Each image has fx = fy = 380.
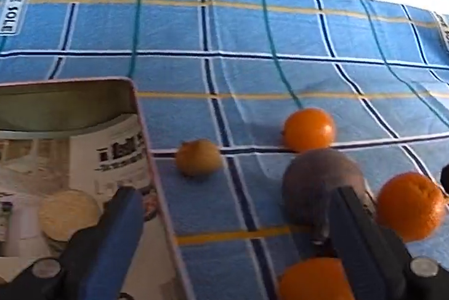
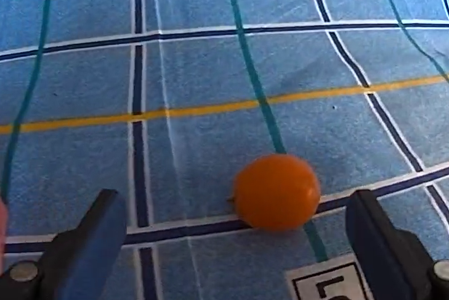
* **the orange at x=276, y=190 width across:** 4.0cm.
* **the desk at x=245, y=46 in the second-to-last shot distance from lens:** 42.7cm.
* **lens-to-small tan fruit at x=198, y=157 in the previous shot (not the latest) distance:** 23.9cm.
